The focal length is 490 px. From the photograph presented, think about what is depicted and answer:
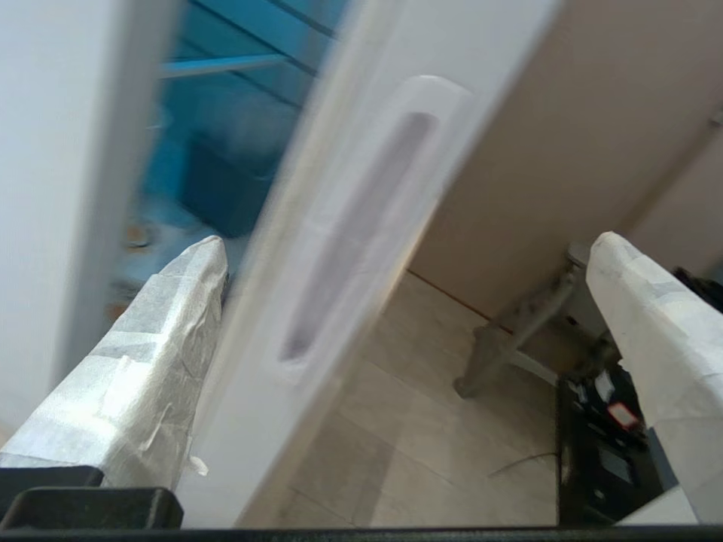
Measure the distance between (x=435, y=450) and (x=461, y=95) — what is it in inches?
60.23

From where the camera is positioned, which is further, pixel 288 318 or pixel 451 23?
pixel 288 318

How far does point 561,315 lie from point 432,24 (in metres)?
1.652

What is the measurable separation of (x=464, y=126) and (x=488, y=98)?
12 millimetres

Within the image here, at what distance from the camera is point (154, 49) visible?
7.56 inches

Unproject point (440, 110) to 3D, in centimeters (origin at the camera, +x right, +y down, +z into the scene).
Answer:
(2.7, -5.5, 16.9)

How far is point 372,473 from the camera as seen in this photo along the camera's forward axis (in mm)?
1378

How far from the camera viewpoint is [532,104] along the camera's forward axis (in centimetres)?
159.4

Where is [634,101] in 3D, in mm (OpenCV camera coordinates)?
(834, -518, 1488)

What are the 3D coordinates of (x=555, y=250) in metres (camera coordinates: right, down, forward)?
(0.702, -0.073, 1.766)

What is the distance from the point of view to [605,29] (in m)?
1.438

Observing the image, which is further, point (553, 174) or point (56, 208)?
point (553, 174)

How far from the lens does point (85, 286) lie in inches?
9.35

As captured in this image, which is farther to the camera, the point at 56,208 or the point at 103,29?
the point at 56,208

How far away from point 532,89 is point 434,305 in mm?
904

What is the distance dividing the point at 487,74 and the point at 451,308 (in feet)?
6.486

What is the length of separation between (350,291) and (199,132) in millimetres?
304

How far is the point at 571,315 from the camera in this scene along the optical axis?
1523 mm

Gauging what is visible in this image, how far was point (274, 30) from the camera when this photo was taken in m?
0.477

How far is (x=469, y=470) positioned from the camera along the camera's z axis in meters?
1.551

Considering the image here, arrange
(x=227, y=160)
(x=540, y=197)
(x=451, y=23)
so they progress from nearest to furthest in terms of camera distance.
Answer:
(x=451, y=23) < (x=227, y=160) < (x=540, y=197)

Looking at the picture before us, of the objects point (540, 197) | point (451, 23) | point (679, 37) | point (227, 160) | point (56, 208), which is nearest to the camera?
point (451, 23)

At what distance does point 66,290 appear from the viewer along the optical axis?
0.737 ft
